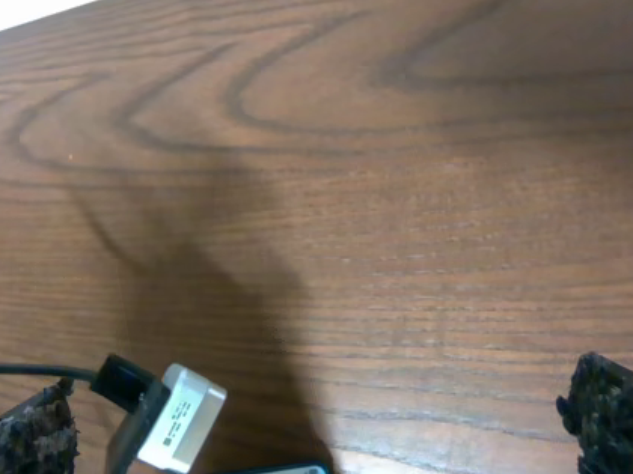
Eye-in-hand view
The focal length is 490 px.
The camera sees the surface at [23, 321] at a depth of 361 millimeters.
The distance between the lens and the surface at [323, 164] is 293 millimeters.
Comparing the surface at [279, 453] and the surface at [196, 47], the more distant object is the surface at [196, 47].
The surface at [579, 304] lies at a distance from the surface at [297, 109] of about 190 millimeters.
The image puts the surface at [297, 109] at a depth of 303 millimeters.
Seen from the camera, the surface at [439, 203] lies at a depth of 267 millimeters.
